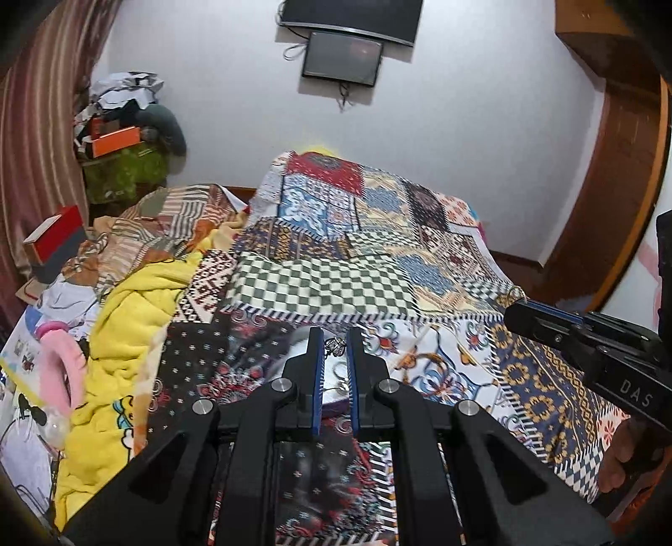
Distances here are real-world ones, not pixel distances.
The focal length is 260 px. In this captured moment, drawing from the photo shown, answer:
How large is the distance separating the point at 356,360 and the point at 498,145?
6.026ft

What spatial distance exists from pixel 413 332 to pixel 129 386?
39.2 cm

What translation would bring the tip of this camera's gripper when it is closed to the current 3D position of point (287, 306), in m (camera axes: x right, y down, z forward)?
(-0.062, 0.011, 0.189)

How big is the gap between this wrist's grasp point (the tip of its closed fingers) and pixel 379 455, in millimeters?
155

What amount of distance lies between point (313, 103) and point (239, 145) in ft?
1.666

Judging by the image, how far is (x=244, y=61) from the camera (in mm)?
1016

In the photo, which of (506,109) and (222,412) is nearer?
(222,412)

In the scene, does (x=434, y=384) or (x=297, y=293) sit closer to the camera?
(x=434, y=384)

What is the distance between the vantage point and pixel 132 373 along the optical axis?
0.818 feet

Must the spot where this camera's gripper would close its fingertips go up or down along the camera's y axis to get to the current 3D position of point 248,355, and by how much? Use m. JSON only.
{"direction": "down", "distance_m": 0.057}

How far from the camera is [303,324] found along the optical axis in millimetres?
311

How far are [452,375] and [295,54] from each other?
1.547 meters

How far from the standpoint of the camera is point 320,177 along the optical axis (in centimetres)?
69.8

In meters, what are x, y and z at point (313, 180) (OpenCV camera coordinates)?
(-0.066, -0.248, 0.678)

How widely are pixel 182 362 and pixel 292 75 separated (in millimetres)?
1457

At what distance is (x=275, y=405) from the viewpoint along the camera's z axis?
0.229ft

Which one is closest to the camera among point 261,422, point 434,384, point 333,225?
point 261,422

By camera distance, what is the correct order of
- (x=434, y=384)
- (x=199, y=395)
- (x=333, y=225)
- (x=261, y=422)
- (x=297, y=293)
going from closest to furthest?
(x=261, y=422)
(x=199, y=395)
(x=434, y=384)
(x=297, y=293)
(x=333, y=225)

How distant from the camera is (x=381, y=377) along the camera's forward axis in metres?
0.086

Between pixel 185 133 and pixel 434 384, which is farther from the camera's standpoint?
pixel 185 133

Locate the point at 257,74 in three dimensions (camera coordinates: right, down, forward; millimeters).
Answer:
(-441, -1090, 1076)

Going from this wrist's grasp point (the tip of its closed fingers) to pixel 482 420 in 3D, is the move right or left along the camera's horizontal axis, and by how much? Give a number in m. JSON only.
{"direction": "right", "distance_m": 0.042}

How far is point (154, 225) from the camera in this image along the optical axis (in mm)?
738

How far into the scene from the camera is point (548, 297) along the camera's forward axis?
1.600 metres

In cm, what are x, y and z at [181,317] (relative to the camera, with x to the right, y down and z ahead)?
(-19.8, 6.0, 28.3)

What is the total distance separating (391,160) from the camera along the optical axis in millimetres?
1435

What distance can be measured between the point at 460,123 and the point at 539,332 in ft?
5.293
